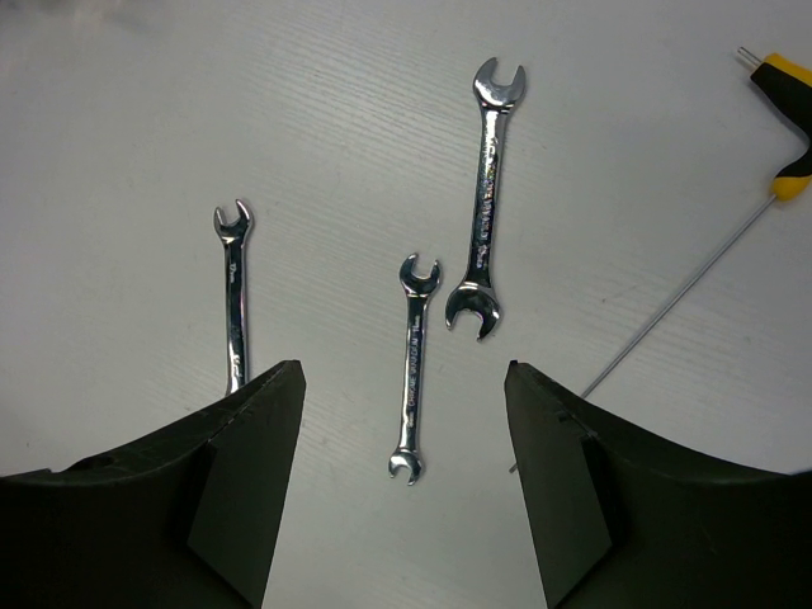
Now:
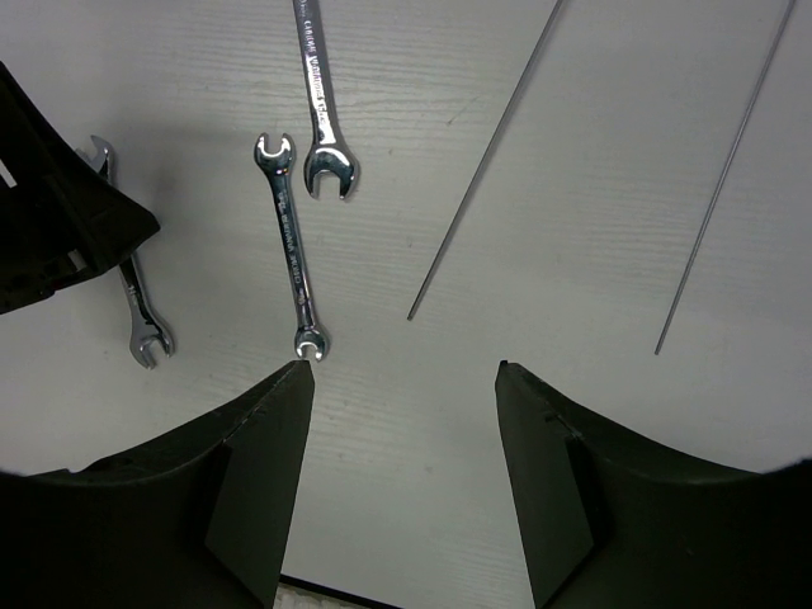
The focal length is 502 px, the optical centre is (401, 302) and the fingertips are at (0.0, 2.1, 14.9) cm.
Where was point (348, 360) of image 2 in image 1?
[438, 492]
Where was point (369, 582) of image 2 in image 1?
out of view
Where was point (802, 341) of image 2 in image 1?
out of view
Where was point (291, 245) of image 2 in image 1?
[414, 368]
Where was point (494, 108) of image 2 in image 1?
[649, 300]
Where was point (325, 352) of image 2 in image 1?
[418, 477]
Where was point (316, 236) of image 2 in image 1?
[440, 365]
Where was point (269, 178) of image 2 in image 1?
[410, 298]
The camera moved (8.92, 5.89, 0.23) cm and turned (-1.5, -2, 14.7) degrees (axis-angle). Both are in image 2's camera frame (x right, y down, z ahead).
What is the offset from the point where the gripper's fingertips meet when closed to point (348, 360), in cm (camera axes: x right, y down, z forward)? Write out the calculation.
Same point in image 1: (438, 492)
Lens distortion: small
Corrected for the turn = (438, 492) rotated by (1.5, 2, -14.7) degrees = (500, 460)
Disparity in x = 500 - 348 = 152 px
Pixels from centre = 500 - 401 = 99 px
Depth = (focal length · move right - pixels from centre · move ahead) / disparity = (502 · 8.92 - 99 · 0.23) / 152 = (4477.84 - 22.77) / 152 = 4455.07 / 152 = 29.3 cm
Right of the camera = (x - centre x) · depth / focal length = (348 - 401) · 29.3 / 502 = -3.1 cm
Down from the camera = (y - centre y) · depth / focal length = (360 - 302) · 29.3 / 502 = 3.4 cm
From the fingertips = (right, down, depth) - fingertips = (-3.1, 3.4, 29.3) - (0.0, 2.1, 14.9) = (-3.1, 1.3, 14.4) cm
Between the fingers? no
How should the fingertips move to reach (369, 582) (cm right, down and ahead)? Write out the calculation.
Same point in image 1: out of view, so can't triangulate
Depth ≈ 30.2 cm
Right of the camera ≈ -1.9 cm
Down from the camera ≈ 17.1 cm
From the fingertips = (right, down, depth) - fingertips = (-1.9, 17.1, 30.2) - (0.0, 2.1, 14.9) = (-1.9, 15.0, 15.3) cm
Between the fingers? no
